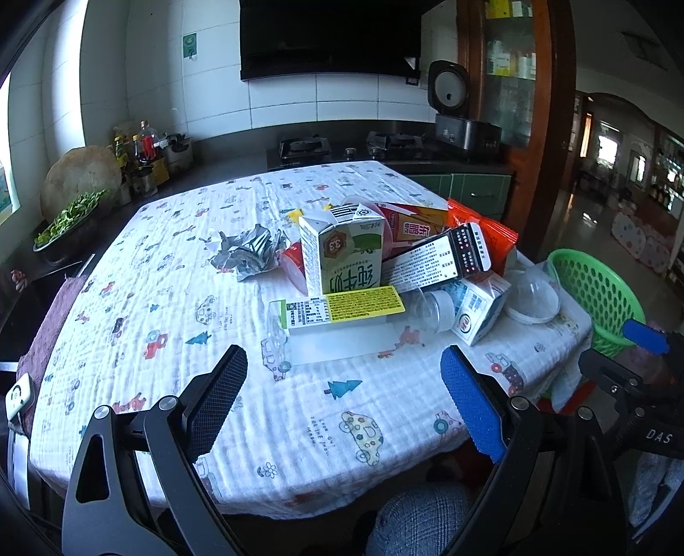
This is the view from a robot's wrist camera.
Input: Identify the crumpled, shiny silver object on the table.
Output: It looks like a crumpled foil wrapper.
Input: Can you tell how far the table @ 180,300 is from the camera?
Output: 294 mm or so.
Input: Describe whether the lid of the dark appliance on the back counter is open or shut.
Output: Open
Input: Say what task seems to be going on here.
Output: Sorting or clearing packaging waste
